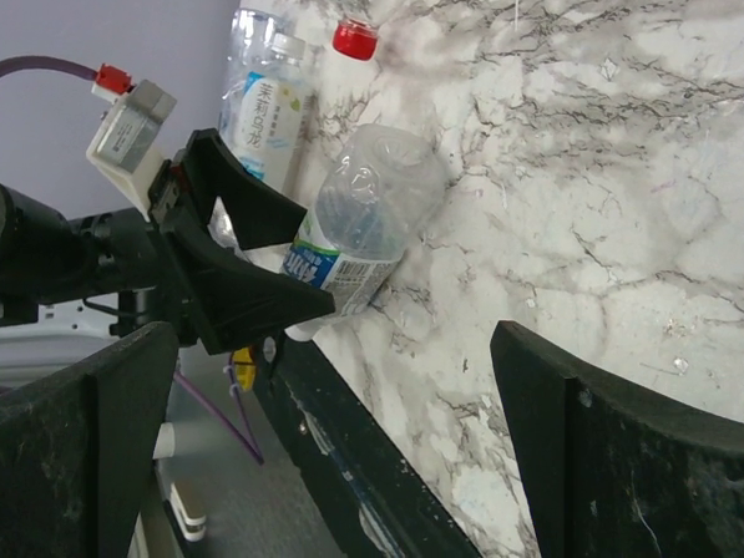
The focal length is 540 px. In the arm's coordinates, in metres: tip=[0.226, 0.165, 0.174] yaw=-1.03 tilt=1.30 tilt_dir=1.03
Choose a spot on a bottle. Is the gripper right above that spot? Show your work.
Bottle: at (379, 197)
Spot straight below the gripper: (662, 330)
Gap right in the image ~ -0.145 m
Gap up in the image ~ 0.086 m
Image right, in the arm's axes = (cos(yaw), sin(yaw)) = (cos(-1.03), sin(-1.03)) = (0.515, -0.857)
Image up, in the arm's axes = (-sin(yaw), cos(yaw)) = (0.857, 0.515)
Move = gap right * image right + gap up * image up = -0.145 * (0.515, -0.857) + 0.086 * (0.857, 0.515) = (-0.001, 0.169) m
New position = tip + move = (0.226, 0.165) + (-0.001, 0.169) = (0.225, 0.334) m
Distance to move = sqrt((-0.001)**2 + 0.169**2) = 0.169 m
Lined up (within 0.02 m)? 0.169 >= 0.02, so no
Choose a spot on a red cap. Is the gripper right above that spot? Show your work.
Red cap: at (353, 35)
Spot straight below the gripper: (662, 330)
Gap right in the image ~ -0.179 m
Gap up in the image ~ 0.216 m
Image right, in the arm's axes = (cos(yaw), sin(yaw)) = (cos(-1.03), sin(-1.03)) = (0.515, -0.857)
Image up, in the arm's axes = (-sin(yaw), cos(yaw)) = (0.857, 0.515)
Move = gap right * image right + gap up * image up = -0.179 * (0.515, -0.857) + 0.216 * (0.857, 0.515) = (0.093, 0.265) m
New position = tip + move = (0.226, 0.165) + (0.093, 0.265) = (0.319, 0.430) m
Distance to move = sqrt(0.093**2 + 0.265**2) = 0.281 m
Lined up (within 0.02 m)? 0.281 >= 0.02, so no
